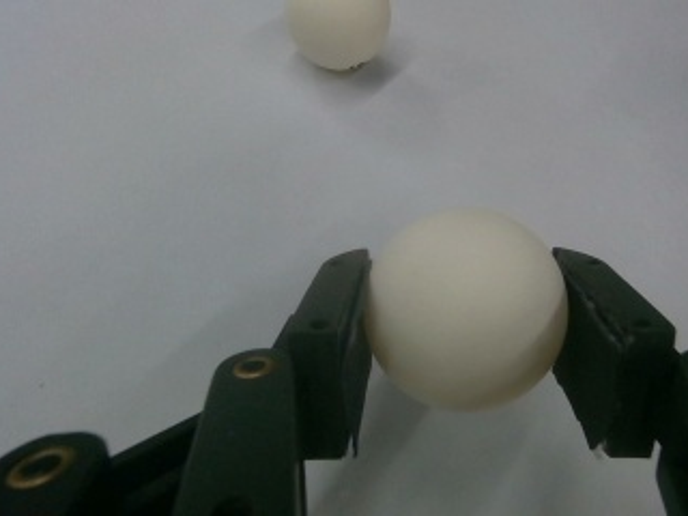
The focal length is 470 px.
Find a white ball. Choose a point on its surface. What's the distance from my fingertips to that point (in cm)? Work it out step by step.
Where the fingertips would meet: at (455, 289), depth: about 11.4 cm
White ball: at (467, 293), depth: about 6.9 cm
Ahead = object depth - fingertip depth = 6.9 - 11.4 = -4.5 cm
Right of the fingertips: about -0.2 cm
Down from the fingertips: about -0.2 cm
Distance = sqrt(ahead^2 + right^2 + down^2) = sqrt((-4.5)^2 + (-0.2)^2 + (-0.2)^2) = 4.5 cm
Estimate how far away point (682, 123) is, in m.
0.205
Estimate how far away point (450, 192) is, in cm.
16.6
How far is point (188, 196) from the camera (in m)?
0.150
